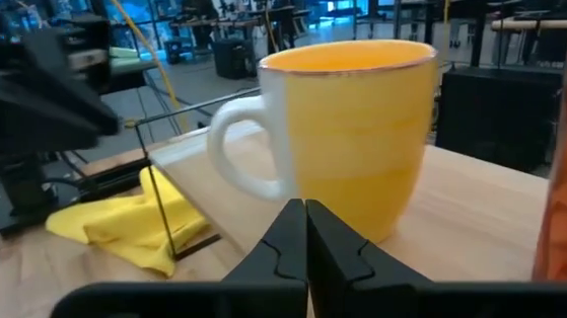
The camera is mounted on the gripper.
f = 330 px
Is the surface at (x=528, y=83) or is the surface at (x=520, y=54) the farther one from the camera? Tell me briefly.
That would be the surface at (x=520, y=54).
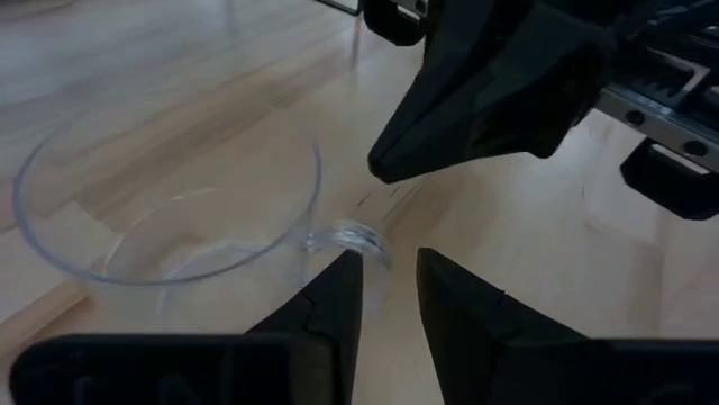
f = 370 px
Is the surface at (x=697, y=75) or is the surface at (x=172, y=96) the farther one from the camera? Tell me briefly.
That would be the surface at (x=172, y=96).
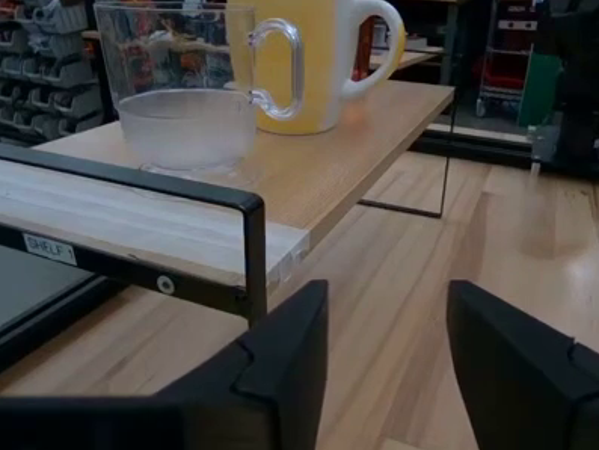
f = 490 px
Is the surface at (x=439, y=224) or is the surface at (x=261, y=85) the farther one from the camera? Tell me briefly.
That would be the surface at (x=439, y=224).
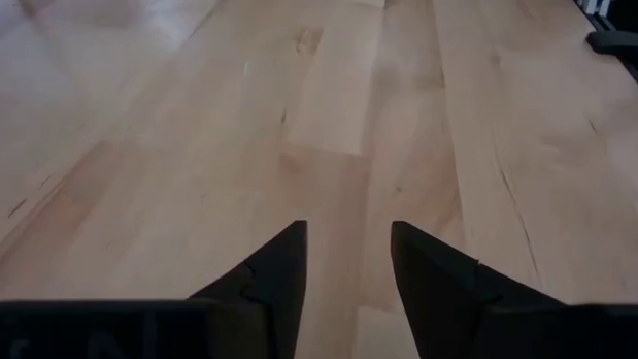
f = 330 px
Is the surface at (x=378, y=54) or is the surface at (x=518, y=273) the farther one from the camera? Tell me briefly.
That would be the surface at (x=378, y=54).
